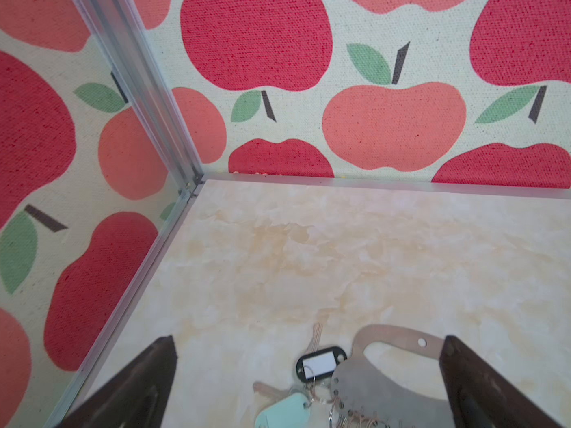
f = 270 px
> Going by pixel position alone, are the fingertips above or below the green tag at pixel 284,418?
above
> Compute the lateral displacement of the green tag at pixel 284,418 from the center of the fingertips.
0.7 inches left
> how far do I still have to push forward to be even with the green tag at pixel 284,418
2.6 inches
